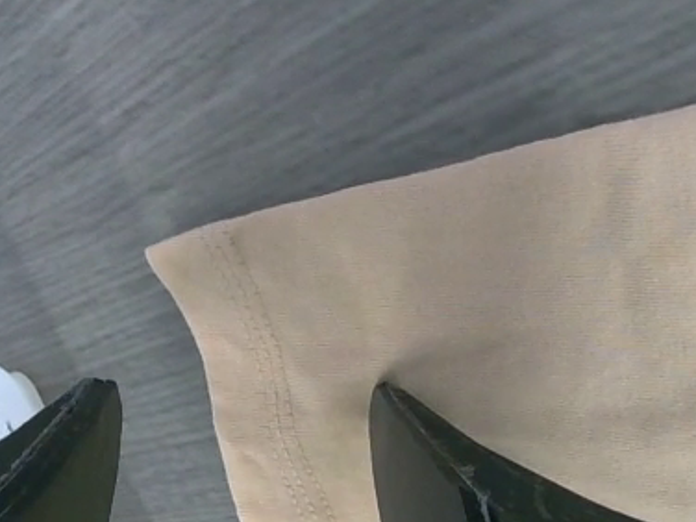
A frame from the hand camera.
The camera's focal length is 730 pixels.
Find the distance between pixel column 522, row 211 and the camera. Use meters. 0.128 m or so.
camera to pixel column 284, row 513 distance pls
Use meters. I'd say 0.170 m.
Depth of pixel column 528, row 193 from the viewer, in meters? Somewhere near 0.127 m.
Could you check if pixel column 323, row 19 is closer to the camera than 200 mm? yes
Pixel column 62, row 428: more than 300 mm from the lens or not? no
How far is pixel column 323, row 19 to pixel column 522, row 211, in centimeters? My estimate is 4.9 cm.
